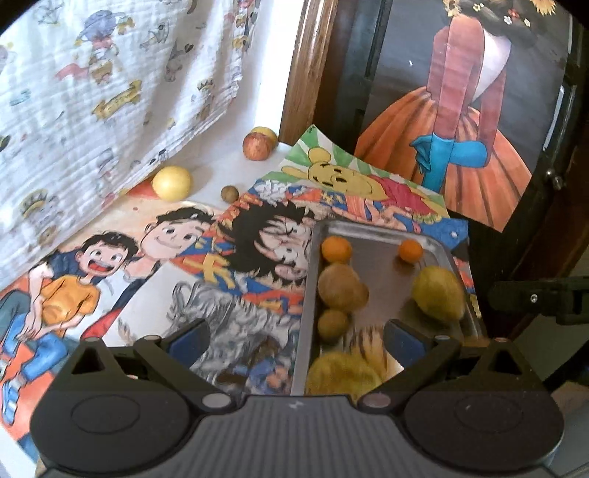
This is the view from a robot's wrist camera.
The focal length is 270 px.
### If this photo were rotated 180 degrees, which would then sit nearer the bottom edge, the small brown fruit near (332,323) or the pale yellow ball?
The pale yellow ball

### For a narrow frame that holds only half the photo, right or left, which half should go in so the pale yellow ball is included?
Left

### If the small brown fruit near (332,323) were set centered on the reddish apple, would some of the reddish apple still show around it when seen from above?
Yes

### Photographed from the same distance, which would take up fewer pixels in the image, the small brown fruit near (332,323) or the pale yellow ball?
The small brown fruit

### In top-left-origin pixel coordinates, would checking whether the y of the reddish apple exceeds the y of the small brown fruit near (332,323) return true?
No

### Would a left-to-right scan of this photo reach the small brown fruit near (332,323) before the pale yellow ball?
No

